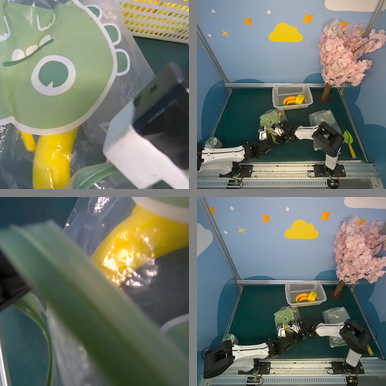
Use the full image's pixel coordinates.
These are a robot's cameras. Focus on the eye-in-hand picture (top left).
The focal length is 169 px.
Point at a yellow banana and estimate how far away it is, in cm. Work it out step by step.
Location: (50, 161)
Endpoints: (33, 162), (70, 168)
Span in pixels = √((70 − 33)² + (168 − 162)²) = 37 px
Real span ≈ 3.0 cm
Depth = focal length × real span ÷ span in pixels = 169 × 3.0 ÷ 37 = 13.7 cm
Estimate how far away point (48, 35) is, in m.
0.176
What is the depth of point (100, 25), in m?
0.179
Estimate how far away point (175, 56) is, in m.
0.306
